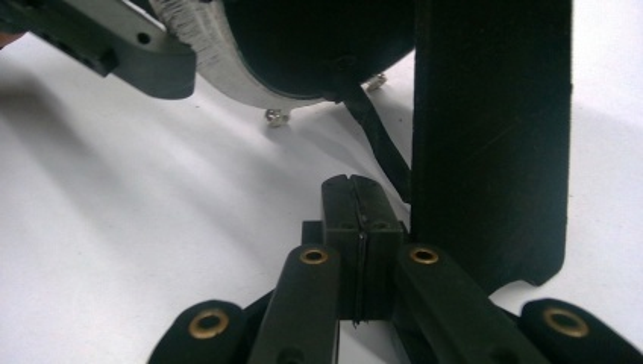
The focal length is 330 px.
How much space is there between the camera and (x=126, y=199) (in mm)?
134

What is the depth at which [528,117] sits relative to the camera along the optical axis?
101mm

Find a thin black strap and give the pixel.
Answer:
[375, 140]

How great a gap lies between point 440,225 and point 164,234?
100mm

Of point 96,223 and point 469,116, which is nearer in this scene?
point 469,116

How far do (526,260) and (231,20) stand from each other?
0.359 ft

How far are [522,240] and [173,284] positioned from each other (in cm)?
11.4

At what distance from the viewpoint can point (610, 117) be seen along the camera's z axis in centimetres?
16.6

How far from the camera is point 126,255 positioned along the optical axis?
0.394ft

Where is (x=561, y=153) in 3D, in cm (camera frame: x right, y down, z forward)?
(8.0, -0.9, 10.9)

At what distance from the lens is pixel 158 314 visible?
108 mm

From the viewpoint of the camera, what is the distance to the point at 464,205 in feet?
0.313

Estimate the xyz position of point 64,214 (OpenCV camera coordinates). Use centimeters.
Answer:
(-10.2, 1.3, 13.0)

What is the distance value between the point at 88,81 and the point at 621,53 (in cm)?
30.6

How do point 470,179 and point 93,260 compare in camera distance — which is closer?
point 470,179

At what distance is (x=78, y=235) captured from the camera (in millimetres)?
124

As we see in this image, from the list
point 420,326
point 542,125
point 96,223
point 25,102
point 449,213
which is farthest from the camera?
point 25,102

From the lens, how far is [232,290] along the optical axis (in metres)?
0.114
